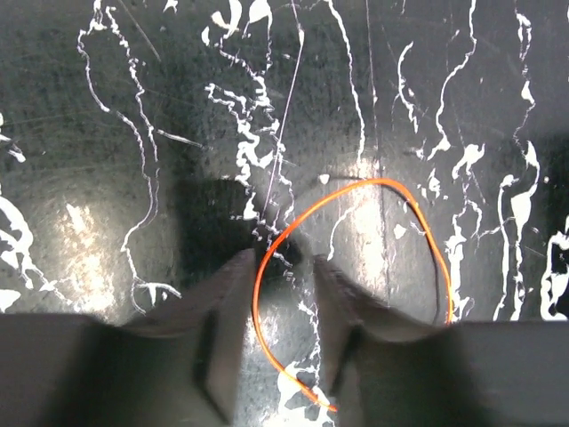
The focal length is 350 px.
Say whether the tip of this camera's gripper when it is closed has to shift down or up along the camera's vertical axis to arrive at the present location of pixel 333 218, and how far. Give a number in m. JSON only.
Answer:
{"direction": "up", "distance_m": 0.019}

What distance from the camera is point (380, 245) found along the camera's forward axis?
17.1cm

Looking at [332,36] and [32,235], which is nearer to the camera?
[32,235]

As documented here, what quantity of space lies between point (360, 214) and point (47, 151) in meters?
0.13

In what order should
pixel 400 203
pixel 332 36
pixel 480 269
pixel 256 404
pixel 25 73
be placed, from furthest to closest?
pixel 480 269, pixel 400 203, pixel 332 36, pixel 25 73, pixel 256 404

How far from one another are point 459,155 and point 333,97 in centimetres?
7.5

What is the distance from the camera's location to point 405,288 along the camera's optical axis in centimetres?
17.9

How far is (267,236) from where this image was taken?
0.15 meters

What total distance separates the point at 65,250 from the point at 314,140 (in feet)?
0.36

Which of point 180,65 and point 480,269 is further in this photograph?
point 480,269

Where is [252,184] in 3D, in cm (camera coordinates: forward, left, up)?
(14.8, 1.4, 1.4)

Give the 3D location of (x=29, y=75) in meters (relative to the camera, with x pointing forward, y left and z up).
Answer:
(0.120, 0.089, 0.049)

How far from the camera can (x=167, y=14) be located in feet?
0.42

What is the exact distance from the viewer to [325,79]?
15.0 cm

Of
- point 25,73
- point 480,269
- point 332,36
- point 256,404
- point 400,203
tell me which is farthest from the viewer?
point 480,269

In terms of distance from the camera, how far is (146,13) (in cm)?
12.7

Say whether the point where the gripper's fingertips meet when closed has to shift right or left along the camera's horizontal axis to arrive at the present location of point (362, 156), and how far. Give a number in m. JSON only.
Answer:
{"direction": "right", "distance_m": 0.037}

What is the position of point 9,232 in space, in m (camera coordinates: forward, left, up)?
(0.125, 0.101, -0.006)

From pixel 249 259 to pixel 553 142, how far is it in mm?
183

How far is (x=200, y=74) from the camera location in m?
0.14

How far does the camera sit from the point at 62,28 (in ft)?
0.40

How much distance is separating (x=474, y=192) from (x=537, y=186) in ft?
0.15

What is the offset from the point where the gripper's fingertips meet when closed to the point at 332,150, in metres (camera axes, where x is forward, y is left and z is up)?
(0.007, -0.023, 0.049)

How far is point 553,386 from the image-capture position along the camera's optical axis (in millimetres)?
32

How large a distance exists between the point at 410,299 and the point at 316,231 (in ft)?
0.22

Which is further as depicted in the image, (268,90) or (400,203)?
(400,203)

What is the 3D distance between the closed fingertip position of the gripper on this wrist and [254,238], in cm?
1.5
